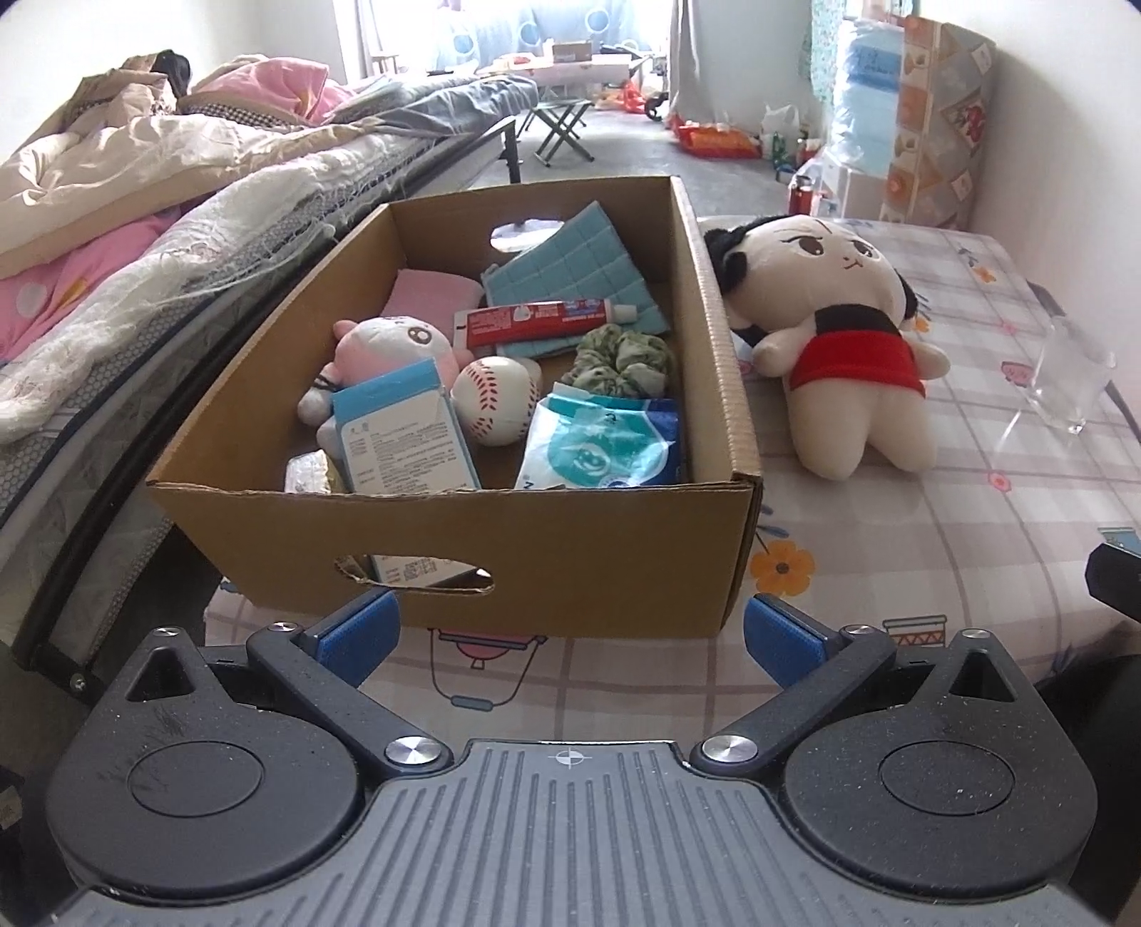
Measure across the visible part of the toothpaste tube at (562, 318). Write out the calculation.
Real size ≈ 14.7 cm
Opposite edges: (455, 331), (637, 309)
Apparent size = √((637 − 455)² + (331 − 309)²) = 183 px
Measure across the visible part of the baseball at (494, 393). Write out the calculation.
Real size ≈ 5.6 cm
Opposite edges: (486, 445), (500, 356)
Apparent size = √((500 − 486)² + (445 − 356)²) = 90 px
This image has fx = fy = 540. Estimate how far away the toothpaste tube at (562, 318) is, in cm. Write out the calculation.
Depth = focal length × real size / apparent size = 540 × 14.7 / 183 = 43.4 cm
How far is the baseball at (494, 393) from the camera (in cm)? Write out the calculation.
Depth = focal length × real size / apparent size = 540 × 5.6 / 90 = 33.6 cm
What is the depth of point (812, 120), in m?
1.890
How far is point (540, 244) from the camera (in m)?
0.460
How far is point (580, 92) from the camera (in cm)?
218.3
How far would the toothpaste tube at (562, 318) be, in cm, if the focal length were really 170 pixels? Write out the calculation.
Depth = focal length × real size / apparent size = 170 × 14.7 / 183 = 13.7 cm
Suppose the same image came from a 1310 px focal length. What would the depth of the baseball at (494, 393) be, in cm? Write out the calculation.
Depth = focal length × real size / apparent size = 1310 × 5.6 / 90 = 81.5 cm
